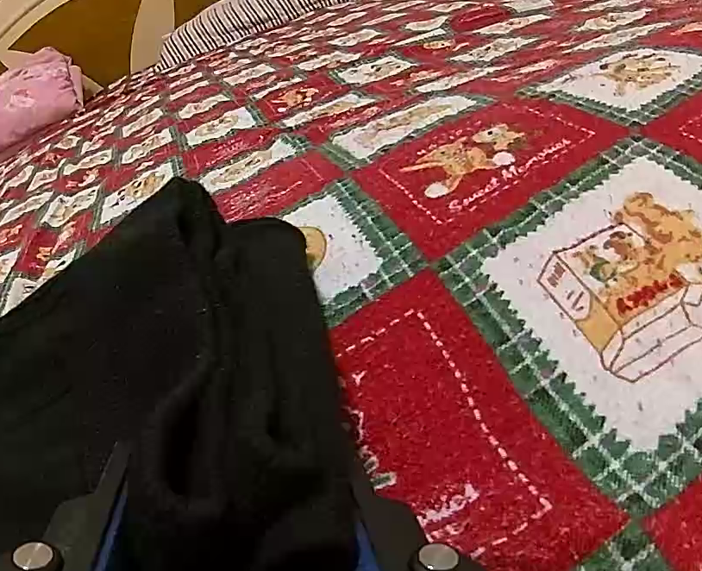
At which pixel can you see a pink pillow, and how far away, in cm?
[1,121], 114.4 cm

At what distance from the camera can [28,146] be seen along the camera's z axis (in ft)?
3.732

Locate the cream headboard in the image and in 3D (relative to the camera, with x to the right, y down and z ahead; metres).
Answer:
[122,7], at (-0.681, -0.917, 1.417)

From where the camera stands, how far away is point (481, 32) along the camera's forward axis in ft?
1.575

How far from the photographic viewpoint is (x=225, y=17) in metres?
1.326

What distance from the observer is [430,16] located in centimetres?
67.5

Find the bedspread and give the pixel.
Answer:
(656, 284)

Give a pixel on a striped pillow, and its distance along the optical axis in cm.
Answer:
(259, 7), 132.0 cm

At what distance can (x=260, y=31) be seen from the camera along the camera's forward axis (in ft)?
4.182

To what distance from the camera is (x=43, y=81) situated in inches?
48.35

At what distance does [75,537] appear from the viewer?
0.073 metres

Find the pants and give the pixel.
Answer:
[69,394]

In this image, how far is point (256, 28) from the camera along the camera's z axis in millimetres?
1291
